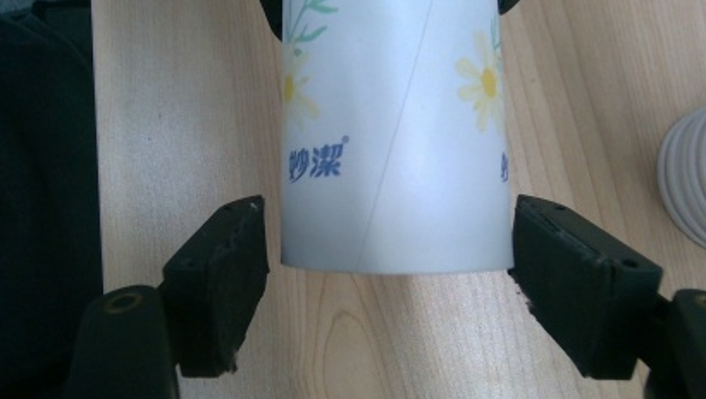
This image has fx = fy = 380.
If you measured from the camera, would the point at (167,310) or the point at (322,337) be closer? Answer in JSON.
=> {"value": "point at (167,310)"}
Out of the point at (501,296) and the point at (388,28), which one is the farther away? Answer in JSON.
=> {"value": "point at (501,296)"}
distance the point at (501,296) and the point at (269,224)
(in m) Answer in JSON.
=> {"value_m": 0.106}
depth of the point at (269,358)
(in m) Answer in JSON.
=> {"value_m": 0.156}
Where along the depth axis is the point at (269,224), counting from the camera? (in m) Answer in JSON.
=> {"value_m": 0.166}
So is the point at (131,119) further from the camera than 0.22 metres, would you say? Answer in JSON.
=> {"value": false}
